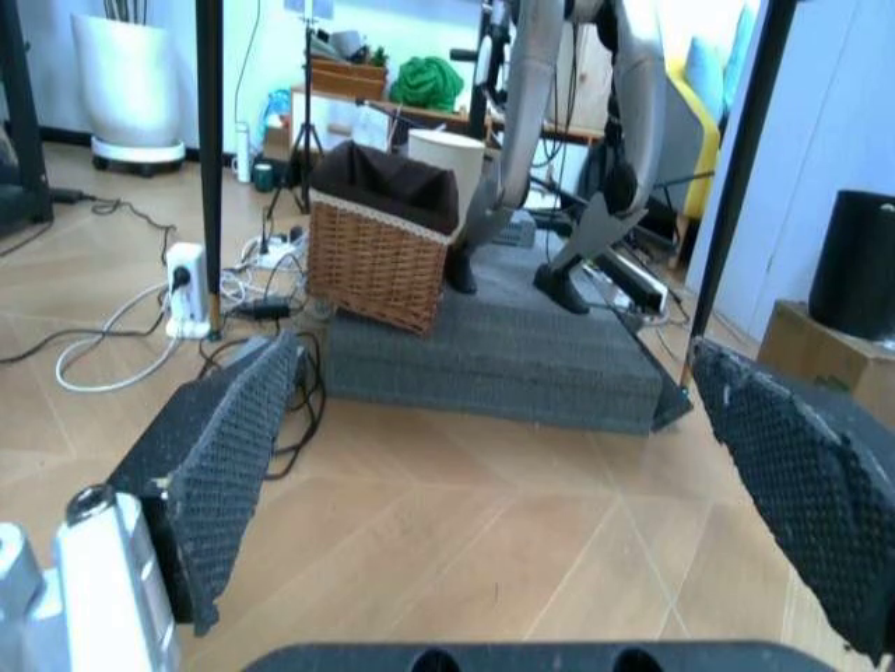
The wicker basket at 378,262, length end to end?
28.6 centimetres
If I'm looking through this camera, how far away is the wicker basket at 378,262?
96.9 centimetres
